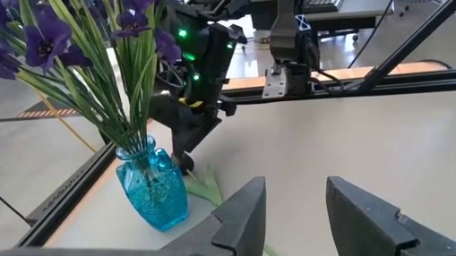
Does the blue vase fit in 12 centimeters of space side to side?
yes
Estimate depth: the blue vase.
approximately 34.9 centimeters
